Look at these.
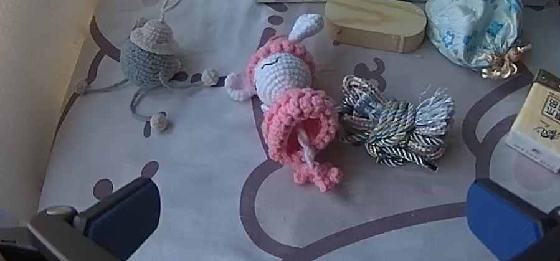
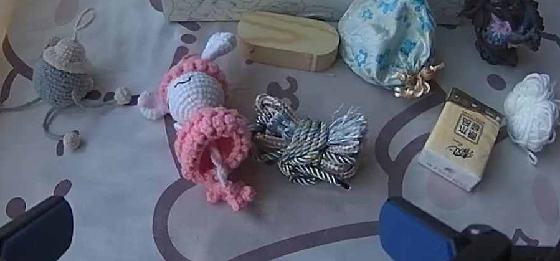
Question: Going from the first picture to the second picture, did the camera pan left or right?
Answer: right

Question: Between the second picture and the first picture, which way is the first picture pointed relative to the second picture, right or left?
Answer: left

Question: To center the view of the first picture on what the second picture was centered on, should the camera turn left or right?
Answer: right

